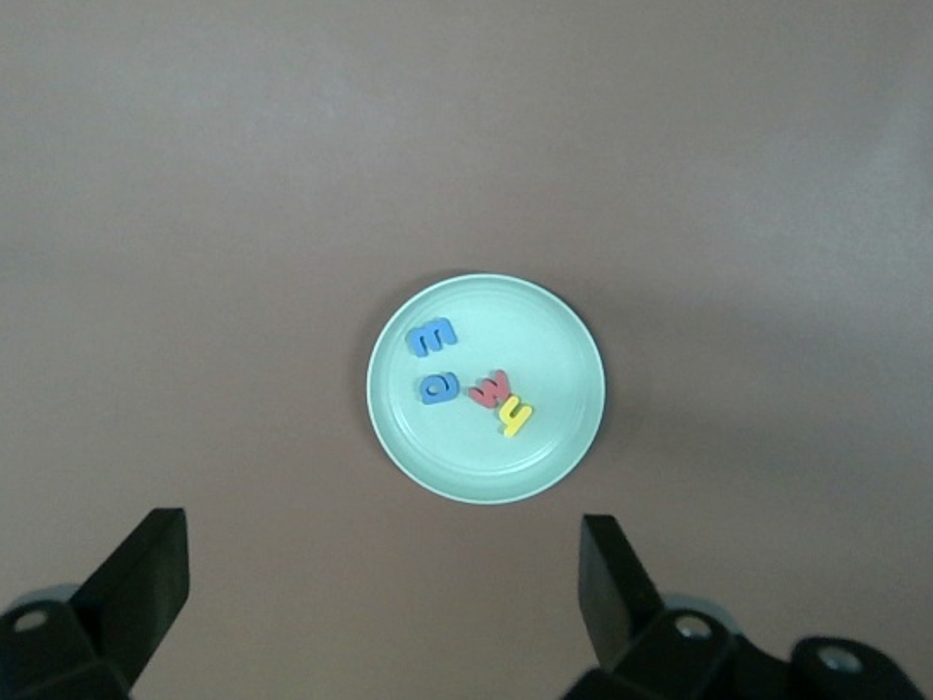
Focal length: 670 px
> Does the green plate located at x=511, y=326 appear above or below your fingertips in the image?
Above
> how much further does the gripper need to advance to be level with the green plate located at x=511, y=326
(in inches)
16.1 in
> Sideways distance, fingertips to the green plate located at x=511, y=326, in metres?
Right 0.082 m
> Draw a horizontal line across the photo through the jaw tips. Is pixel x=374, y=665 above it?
No
